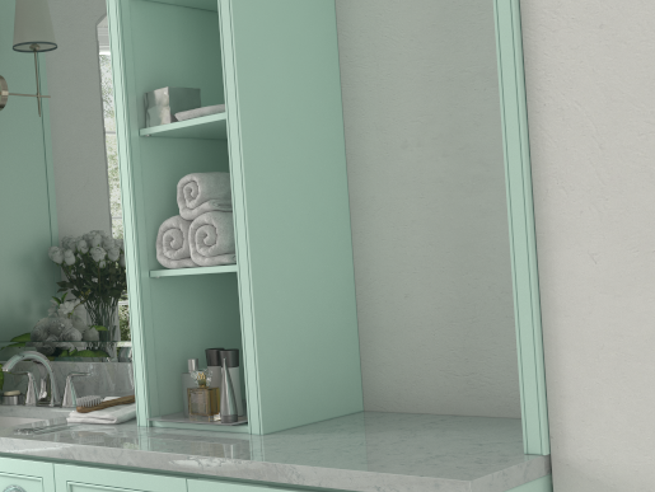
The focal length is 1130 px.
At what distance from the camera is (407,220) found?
317 centimetres

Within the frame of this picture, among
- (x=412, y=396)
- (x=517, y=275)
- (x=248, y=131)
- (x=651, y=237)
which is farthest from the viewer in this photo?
(x=412, y=396)

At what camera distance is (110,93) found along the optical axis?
3941 mm

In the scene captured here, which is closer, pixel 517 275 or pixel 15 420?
pixel 517 275

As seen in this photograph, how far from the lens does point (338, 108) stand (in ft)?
10.8

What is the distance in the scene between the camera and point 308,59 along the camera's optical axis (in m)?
3.19

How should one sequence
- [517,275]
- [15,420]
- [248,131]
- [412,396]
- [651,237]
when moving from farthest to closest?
[15,420]
[412,396]
[248,131]
[517,275]
[651,237]

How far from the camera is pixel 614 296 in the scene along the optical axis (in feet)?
7.70

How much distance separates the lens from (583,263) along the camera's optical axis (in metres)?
2.39

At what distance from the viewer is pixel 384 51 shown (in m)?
3.20

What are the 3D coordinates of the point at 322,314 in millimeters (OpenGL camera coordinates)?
(-15, -193, -3172)

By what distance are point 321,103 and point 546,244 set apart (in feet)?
3.30

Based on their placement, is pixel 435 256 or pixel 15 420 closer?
pixel 435 256

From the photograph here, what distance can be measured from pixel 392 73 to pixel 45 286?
1745 millimetres

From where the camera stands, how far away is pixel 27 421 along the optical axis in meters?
3.94

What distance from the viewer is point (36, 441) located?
122 inches

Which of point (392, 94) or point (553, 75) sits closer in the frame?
point (553, 75)

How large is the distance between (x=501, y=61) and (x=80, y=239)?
208 cm

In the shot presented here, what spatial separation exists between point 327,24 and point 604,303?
1308mm

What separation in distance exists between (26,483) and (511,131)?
1.71 meters

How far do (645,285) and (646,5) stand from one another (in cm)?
55

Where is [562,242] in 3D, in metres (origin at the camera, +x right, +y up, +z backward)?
(0.49, 0.01, -2.42)

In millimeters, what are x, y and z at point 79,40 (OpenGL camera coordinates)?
(-895, 744, -4034)
